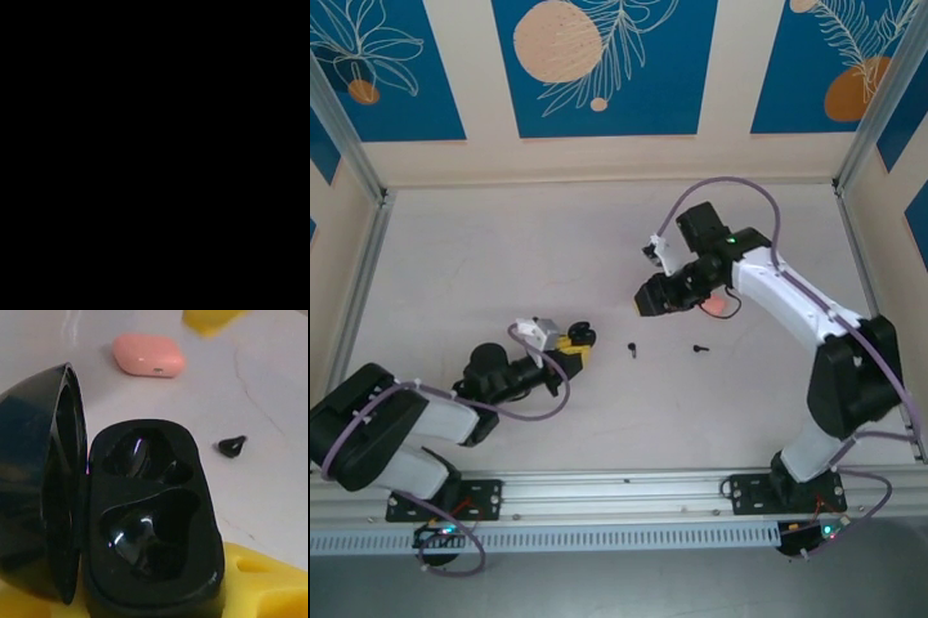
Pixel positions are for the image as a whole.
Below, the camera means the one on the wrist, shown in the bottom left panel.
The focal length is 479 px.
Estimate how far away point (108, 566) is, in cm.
6.4
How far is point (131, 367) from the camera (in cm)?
38.0
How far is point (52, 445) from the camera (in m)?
0.068
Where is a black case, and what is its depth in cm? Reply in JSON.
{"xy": [150, 529], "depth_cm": 7.7}
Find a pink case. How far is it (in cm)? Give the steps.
Position in the image: (148, 357)
Opposite edges: (110, 353), (184, 358)
Size in the image = sqrt((184 - 110)^2 + (358 - 353)^2) = 74 px
Real size ≈ 6.2 cm
Distance = focal length * real size / size in the image = 479 * 6.2 / 74 = 40.1 cm
